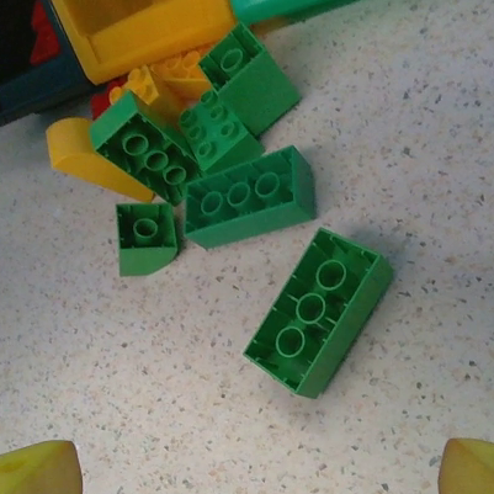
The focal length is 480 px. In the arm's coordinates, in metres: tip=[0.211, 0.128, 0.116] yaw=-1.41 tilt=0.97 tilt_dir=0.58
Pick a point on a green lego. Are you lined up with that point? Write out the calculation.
Green lego: pixel (339, 281)
Where the gripper would land, going straight down: (407, 474)
Error right in the image ≈ -0.017 m
Error up in the image ≈ 0.079 m
Image right, in the arm's axes = (cos(yaw), sin(yaw)) = (cos(-1.41), sin(-1.41)) = (0.160, -0.987)
Image up, in the arm's axes = (-sin(yaw), cos(yaw)) = (0.987, 0.160)
Move = error right · image right + error up · image up = -0.017 · (0.160, -0.987) + 0.079 · (0.987, 0.160) = (0.075, 0.029) m
Goal = tip + move = (0.211, 0.128) + (0.075, 0.029) = (0.286, 0.157) m
Distance to move = √(0.075² + 0.029²) = 0.080 m
Lined up (within 0.02 m)? 0.080 ≥ 0.02, so no
